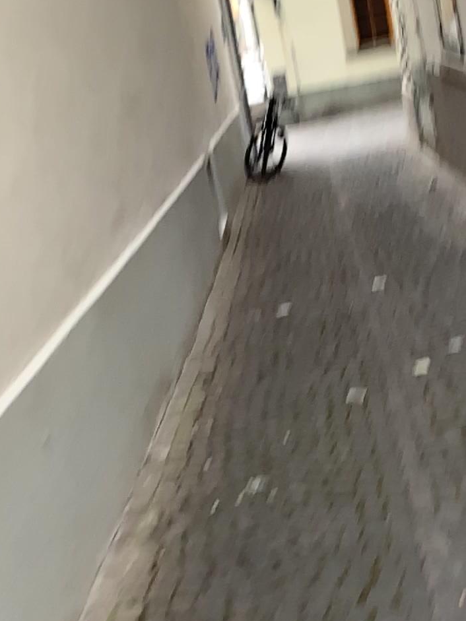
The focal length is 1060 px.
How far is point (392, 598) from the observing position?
9.39 ft

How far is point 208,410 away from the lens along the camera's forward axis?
4.58m

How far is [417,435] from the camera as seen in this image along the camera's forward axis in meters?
3.94

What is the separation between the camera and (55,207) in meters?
3.62

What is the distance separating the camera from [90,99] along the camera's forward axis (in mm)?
4371

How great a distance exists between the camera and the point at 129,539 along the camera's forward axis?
11.3ft

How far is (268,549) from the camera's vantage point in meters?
3.25

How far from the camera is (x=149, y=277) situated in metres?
4.68

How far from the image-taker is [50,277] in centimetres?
343
